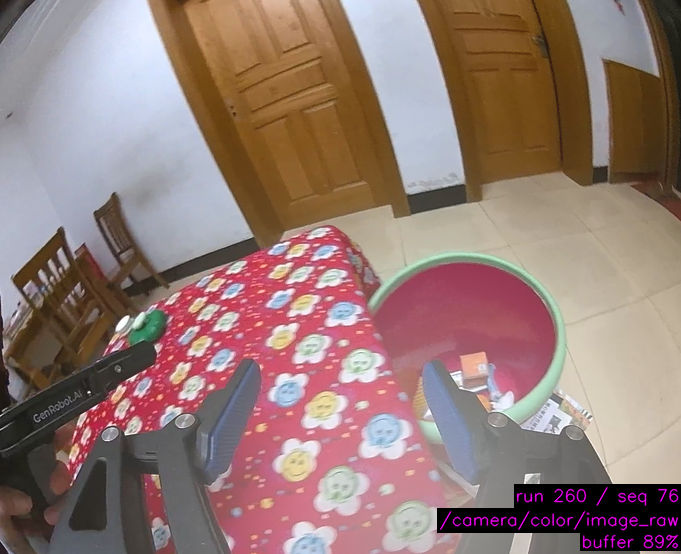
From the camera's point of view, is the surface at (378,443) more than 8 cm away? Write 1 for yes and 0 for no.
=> 1
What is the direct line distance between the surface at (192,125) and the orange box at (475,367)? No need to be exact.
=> Approximately 174 cm.
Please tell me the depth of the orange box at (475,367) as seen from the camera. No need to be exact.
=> Approximately 41 cm.
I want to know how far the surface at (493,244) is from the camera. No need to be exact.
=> Approximately 116 cm.
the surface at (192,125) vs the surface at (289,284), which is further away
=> The surface at (192,125).
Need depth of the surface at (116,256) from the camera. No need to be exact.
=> Approximately 183 cm.
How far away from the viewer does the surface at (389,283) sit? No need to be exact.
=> Approximately 37 cm.
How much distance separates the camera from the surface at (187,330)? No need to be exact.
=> Approximately 39 cm.
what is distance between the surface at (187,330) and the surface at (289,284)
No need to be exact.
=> Approximately 18 cm.
